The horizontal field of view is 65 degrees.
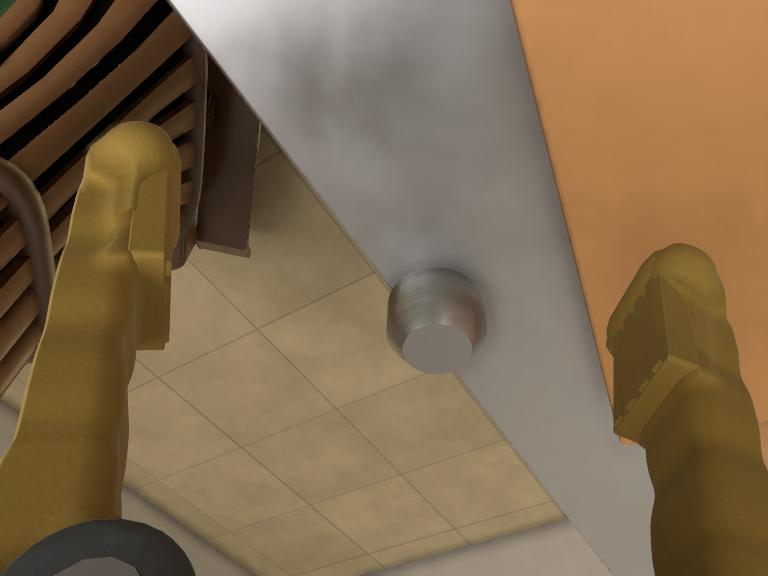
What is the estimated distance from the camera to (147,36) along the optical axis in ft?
2.246

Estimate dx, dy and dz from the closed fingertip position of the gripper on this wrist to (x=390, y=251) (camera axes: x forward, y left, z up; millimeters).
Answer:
(78, 4, 2)

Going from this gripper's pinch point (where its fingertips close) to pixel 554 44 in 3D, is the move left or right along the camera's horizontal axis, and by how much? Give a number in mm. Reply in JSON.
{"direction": "right", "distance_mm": 38}

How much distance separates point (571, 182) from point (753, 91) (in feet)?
0.167

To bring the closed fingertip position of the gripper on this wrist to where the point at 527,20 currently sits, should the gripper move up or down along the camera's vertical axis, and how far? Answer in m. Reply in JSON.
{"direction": "up", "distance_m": 0.057}

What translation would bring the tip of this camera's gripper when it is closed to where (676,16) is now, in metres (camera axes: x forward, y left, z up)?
(0.014, -0.066, 0.056)

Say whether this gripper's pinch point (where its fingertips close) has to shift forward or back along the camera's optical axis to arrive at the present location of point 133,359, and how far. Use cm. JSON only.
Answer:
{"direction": "back", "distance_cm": 4.0}

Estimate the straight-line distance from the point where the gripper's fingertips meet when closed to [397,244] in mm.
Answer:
76

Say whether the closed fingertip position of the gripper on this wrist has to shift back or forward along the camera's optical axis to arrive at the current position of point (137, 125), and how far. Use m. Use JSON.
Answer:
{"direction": "back", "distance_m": 0.022}

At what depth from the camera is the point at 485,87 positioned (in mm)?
176

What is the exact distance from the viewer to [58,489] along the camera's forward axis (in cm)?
6.2

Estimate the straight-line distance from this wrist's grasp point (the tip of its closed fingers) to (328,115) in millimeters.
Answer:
68

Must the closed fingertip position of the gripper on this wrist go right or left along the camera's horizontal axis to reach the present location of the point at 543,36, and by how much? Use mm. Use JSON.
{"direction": "right", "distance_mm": 35}

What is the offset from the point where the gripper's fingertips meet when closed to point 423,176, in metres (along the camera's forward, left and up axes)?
(0.059, -0.007, 0.025)

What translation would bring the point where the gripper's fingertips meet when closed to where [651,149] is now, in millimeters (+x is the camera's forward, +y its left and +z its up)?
(36, -70, 28)

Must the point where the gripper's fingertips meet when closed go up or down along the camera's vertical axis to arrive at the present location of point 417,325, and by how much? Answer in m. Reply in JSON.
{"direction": "down", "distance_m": 0.024}

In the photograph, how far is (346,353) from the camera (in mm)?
1331

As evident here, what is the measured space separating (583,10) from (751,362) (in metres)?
0.144

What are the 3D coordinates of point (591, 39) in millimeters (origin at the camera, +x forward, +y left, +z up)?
(154, -53, 64)

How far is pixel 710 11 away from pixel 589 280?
3.33 inches
